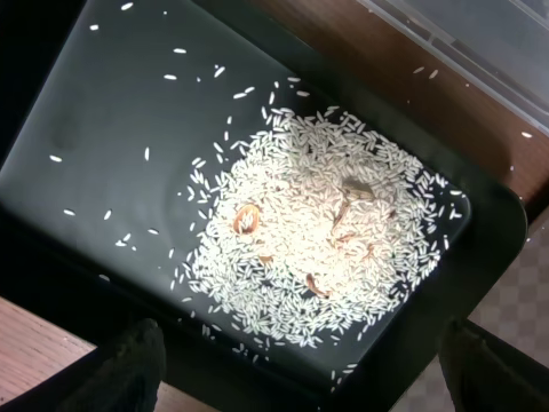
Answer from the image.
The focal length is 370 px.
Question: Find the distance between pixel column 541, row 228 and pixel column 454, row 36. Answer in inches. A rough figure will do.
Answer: 5

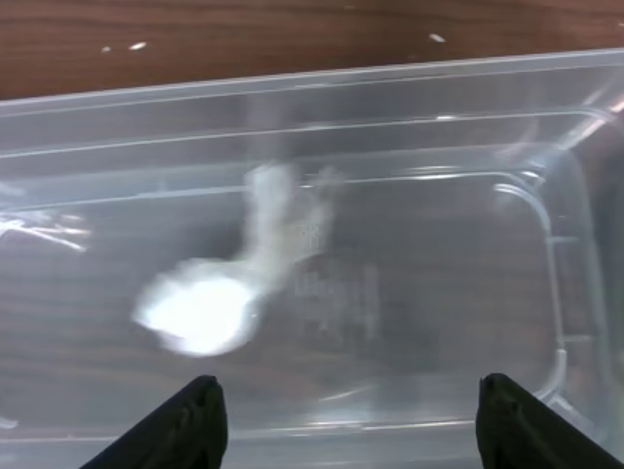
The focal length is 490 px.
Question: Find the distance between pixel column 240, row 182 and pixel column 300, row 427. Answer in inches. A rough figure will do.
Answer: 5

